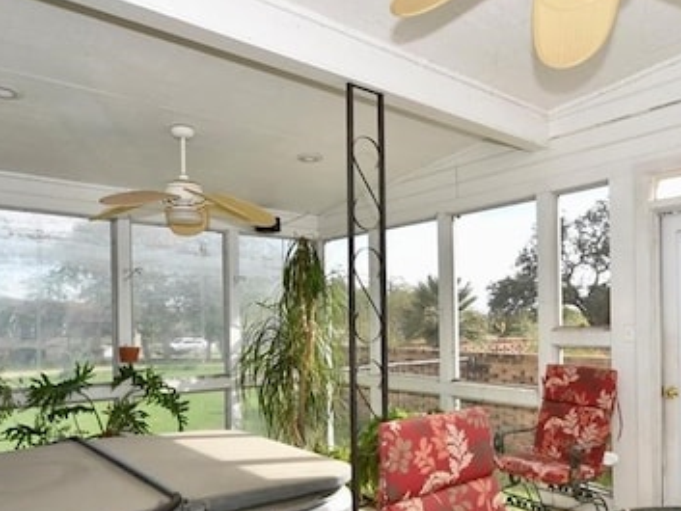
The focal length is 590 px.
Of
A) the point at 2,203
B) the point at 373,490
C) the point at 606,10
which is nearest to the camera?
the point at 606,10

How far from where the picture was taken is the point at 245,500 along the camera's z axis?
2.74 m

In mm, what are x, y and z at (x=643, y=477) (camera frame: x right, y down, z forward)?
(1879, 1376, 3365)

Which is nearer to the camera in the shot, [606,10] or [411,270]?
[606,10]

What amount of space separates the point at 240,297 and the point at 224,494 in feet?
11.9

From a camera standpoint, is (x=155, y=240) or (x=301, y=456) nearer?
(x=301, y=456)

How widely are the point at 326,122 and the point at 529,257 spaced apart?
1.81 m

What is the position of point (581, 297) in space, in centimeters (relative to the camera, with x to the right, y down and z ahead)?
(170, 30, 392)

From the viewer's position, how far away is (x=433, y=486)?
1.97 m

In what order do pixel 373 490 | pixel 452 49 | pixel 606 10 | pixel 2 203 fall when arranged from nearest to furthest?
pixel 606 10, pixel 452 49, pixel 373 490, pixel 2 203

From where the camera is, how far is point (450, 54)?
333 centimetres

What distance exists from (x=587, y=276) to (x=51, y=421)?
4134 millimetres

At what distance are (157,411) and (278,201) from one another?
2.32m

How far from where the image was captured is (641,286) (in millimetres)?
3434

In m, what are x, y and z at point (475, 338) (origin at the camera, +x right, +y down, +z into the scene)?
(1.13, 0.69, 4.75)

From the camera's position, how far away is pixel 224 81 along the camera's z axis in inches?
143

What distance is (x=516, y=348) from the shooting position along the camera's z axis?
14.4 feet

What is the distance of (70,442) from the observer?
4.19 metres

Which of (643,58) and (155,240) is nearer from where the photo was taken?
(643,58)

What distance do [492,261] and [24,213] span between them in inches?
153

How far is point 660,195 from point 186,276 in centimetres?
433

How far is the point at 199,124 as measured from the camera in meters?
4.20

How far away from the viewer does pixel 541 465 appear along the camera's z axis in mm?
3272
